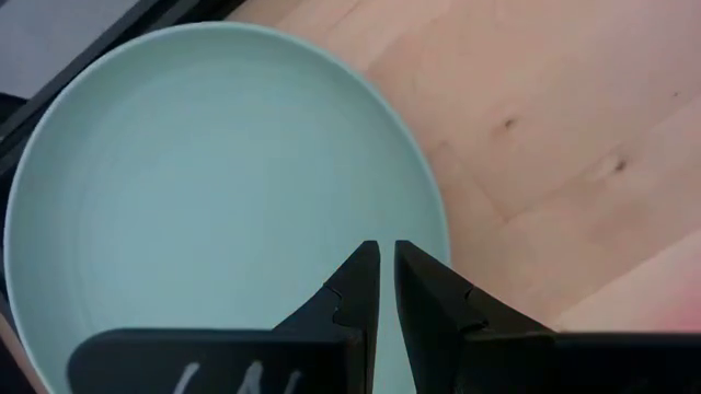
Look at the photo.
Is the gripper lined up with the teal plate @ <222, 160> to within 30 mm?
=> No.
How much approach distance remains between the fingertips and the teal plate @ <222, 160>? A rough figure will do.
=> 71 mm.
